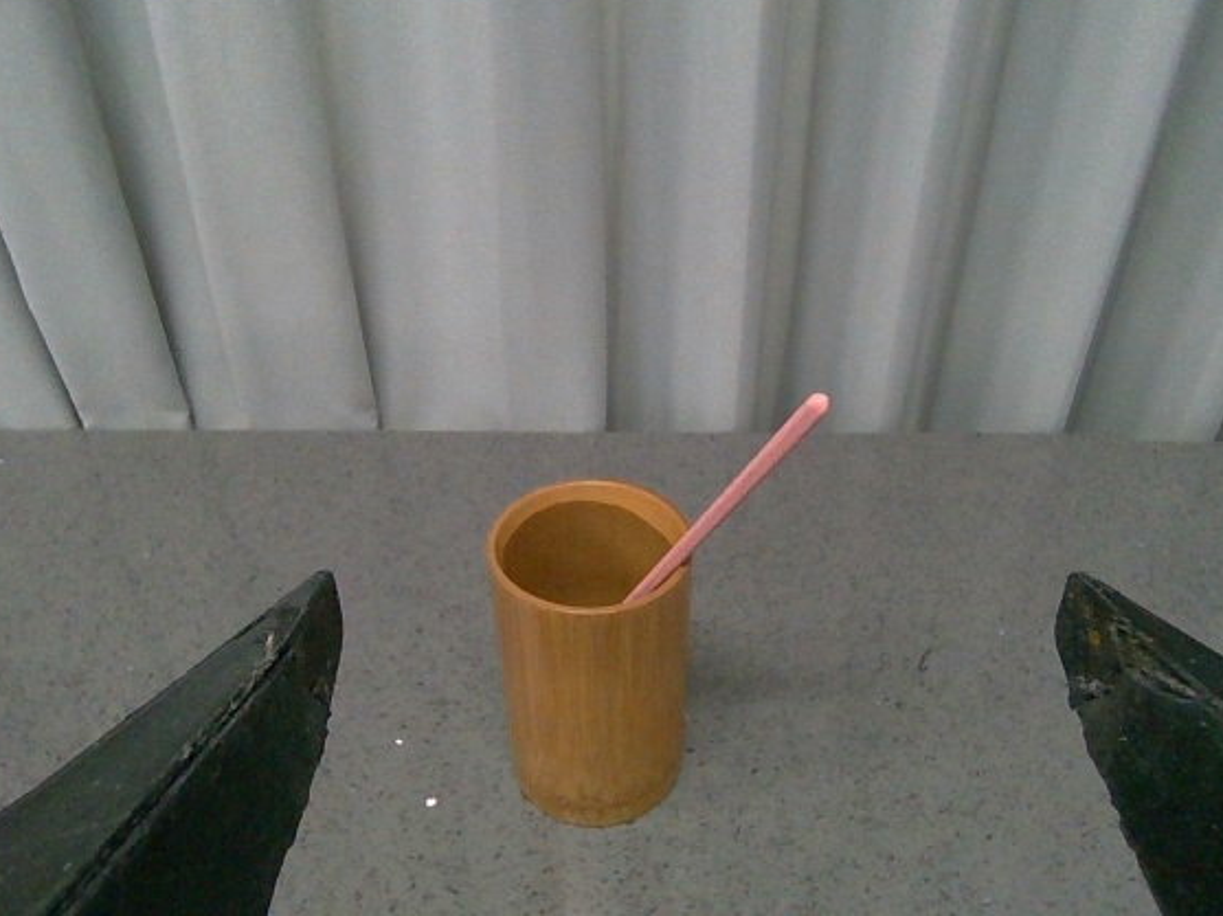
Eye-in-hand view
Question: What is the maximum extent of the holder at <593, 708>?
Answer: 6 inches

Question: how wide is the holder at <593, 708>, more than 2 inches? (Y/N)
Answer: Y

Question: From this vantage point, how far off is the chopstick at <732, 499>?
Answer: 12 inches

